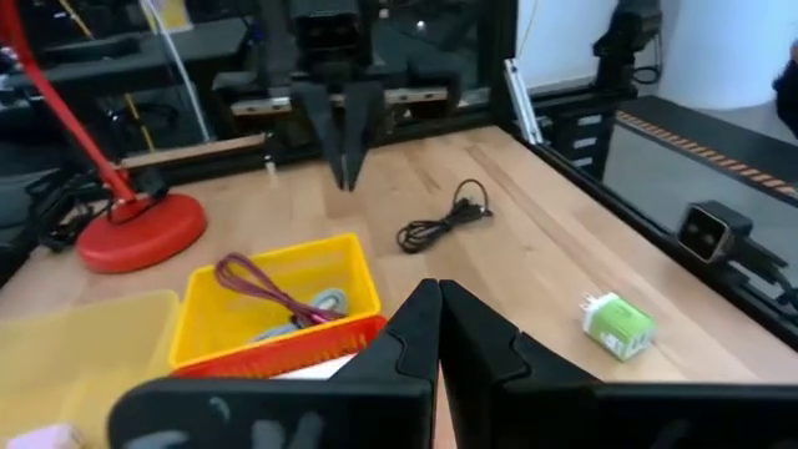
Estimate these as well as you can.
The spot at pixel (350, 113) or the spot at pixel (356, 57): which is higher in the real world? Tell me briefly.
The one that's higher is the spot at pixel (356, 57).
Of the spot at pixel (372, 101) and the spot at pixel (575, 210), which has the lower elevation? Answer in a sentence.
Of the spot at pixel (372, 101) and the spot at pixel (575, 210), the spot at pixel (575, 210) is lower.
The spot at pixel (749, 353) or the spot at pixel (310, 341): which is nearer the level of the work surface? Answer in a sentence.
Of the spot at pixel (749, 353) and the spot at pixel (310, 341), the spot at pixel (749, 353) is lower.
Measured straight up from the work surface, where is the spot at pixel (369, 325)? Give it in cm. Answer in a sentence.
The spot at pixel (369, 325) is 5.0 centimeters above the work surface.
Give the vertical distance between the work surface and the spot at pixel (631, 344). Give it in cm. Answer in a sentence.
Relative to the work surface, the height of the spot at pixel (631, 344) is 1.9 centimeters.
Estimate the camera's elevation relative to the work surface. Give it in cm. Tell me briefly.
The lens's height over the work surface is 27.1 centimeters.
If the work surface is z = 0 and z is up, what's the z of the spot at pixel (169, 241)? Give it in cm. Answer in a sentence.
Relative to the work surface, the height of the spot at pixel (169, 241) is 1.7 centimeters.
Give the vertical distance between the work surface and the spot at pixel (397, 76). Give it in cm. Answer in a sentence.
Relative to the work surface, the height of the spot at pixel (397, 76) is 19.4 centimeters.
